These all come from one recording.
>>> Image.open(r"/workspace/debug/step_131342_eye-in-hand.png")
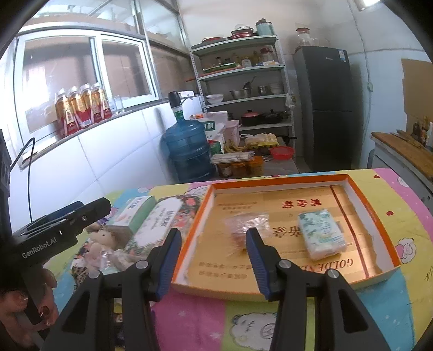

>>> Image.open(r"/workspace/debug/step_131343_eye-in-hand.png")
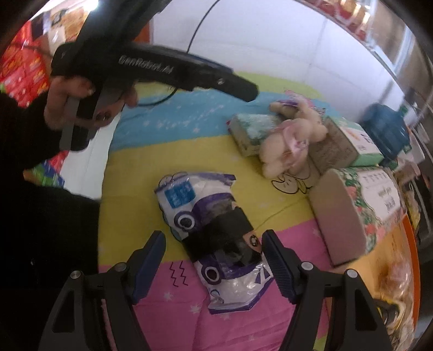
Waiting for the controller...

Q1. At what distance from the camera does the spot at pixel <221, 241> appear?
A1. 4.2 inches.

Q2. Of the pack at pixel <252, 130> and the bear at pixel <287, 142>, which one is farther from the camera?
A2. The pack.

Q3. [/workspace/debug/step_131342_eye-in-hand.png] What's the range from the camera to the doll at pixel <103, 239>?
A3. 9.0 inches.

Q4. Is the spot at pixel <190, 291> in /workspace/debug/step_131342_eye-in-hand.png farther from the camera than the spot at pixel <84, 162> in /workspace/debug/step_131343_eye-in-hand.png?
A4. No.

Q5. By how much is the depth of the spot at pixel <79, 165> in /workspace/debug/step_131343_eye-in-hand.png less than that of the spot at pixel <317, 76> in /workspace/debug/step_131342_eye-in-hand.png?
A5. 20.5 inches.

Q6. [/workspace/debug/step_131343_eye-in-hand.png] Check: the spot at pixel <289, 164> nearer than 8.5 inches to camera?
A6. Yes.

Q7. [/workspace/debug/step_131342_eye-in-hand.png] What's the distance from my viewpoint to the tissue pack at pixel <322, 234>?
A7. 7.2 inches.

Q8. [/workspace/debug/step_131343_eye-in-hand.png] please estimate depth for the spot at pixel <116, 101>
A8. 4.9 inches.

